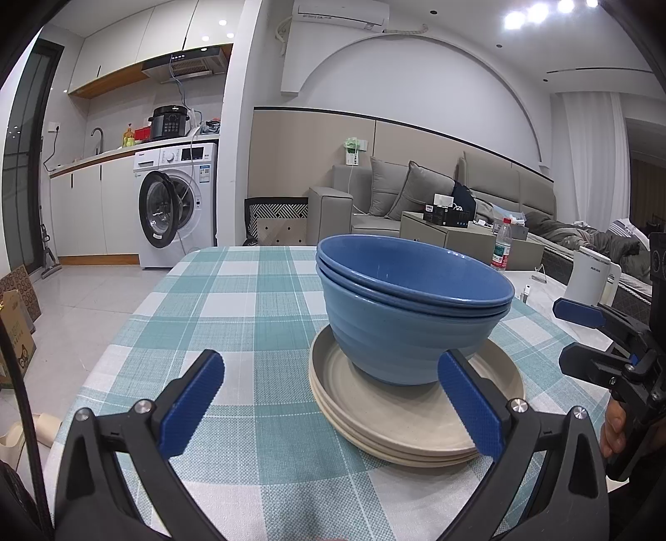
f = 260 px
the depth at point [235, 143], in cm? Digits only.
135.2
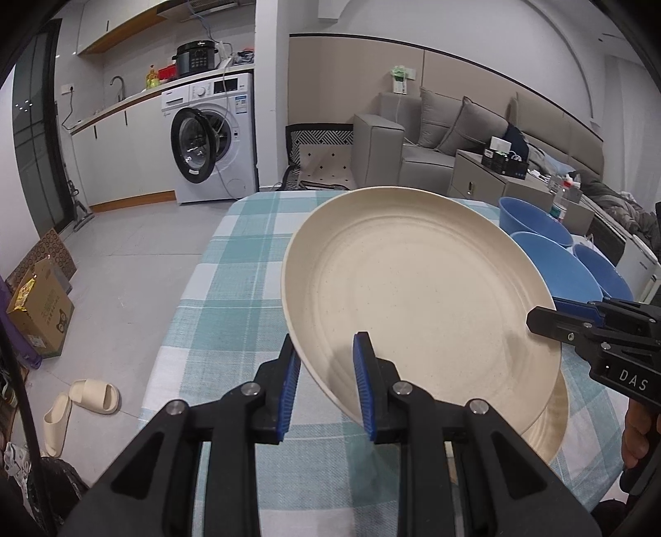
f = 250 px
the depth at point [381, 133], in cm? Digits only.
111.0
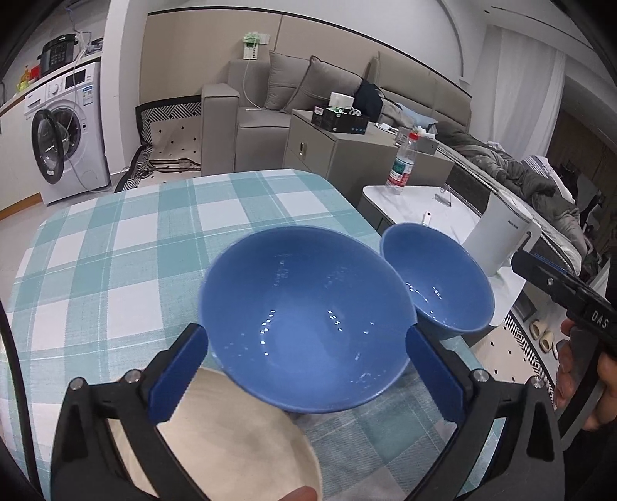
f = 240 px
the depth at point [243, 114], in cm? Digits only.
121.8
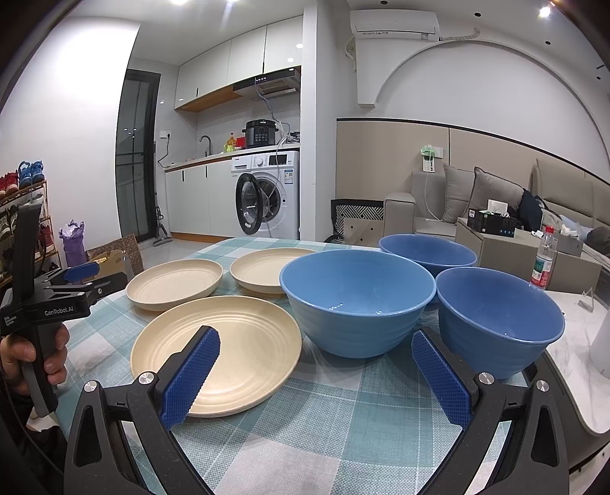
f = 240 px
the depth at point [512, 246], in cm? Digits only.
58.6
